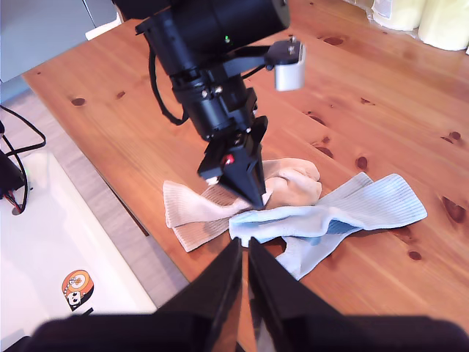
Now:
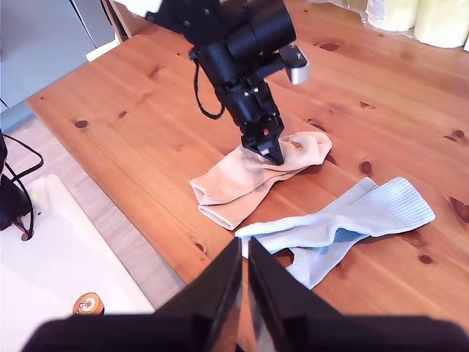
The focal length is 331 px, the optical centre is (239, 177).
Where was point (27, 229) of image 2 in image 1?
[19, 204]
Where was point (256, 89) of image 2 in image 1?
moved
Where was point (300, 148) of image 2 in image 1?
moved
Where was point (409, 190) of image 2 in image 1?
[403, 187]
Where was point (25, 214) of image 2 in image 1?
[17, 188]
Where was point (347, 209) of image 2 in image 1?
[342, 202]
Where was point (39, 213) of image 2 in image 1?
[31, 189]
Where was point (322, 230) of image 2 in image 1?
[315, 221]
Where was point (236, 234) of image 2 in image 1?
[230, 221]
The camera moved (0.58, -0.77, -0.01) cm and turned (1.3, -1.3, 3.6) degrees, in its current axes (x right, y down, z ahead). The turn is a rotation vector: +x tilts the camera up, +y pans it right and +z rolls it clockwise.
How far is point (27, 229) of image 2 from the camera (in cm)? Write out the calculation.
In image 1: (19, 204)
Lens distortion: small
With the camera's turn undone = (19, 204) rotated by (-1.3, 1.3, -3.6) degrees = (31, 224)
Parallax in y = 224 - 229 = -5 px, too small to triangulate
Estimated depth ≈ 49.7 cm
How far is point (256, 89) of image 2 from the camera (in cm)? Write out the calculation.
In image 1: it moved, so can't triangulate
Estimated depth ≈ 40.4 cm
